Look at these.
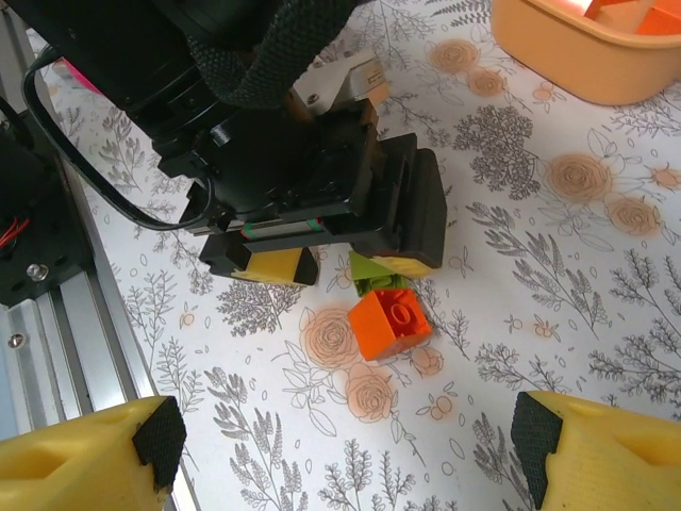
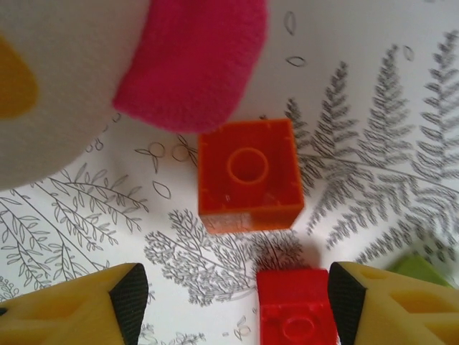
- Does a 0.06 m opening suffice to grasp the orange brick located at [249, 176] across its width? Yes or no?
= yes
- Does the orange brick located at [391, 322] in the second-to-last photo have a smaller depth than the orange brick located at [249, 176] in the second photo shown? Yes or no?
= no
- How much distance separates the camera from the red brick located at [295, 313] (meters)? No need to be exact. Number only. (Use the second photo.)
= 0.11
